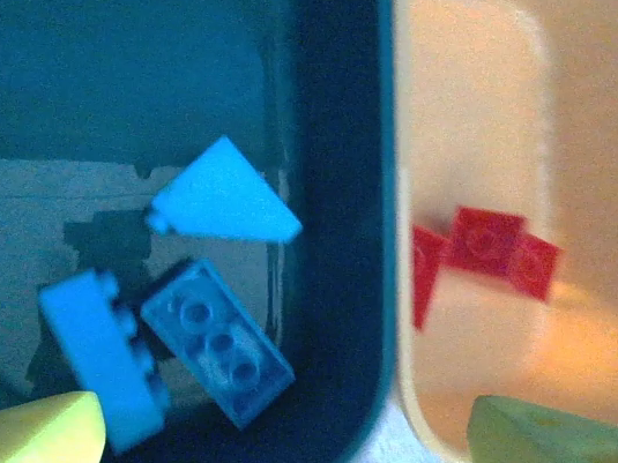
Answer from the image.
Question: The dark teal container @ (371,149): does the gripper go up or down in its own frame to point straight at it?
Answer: Move the gripper up.

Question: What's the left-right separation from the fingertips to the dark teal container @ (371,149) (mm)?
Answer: About 31 mm to the right, I think.

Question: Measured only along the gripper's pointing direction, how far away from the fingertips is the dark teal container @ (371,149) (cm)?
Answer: Something like 9.8 cm.

